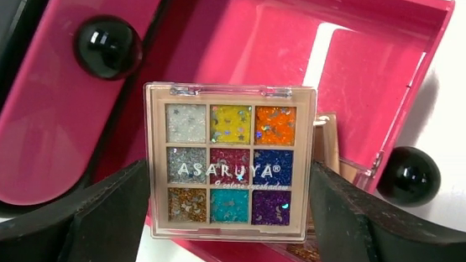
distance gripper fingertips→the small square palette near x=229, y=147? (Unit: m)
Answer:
Close to 0.015 m.
